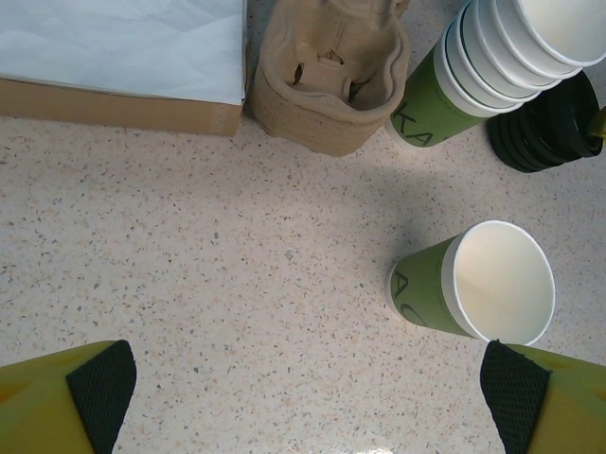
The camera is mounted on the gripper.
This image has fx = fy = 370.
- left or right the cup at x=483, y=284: Right.
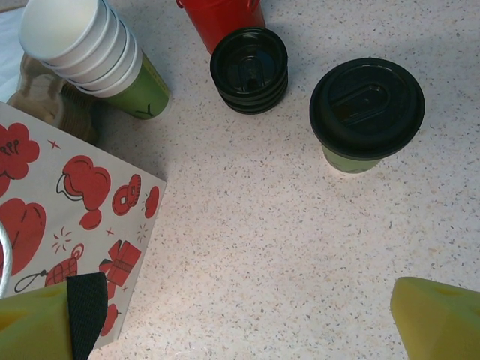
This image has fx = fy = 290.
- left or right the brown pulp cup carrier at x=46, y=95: Left.
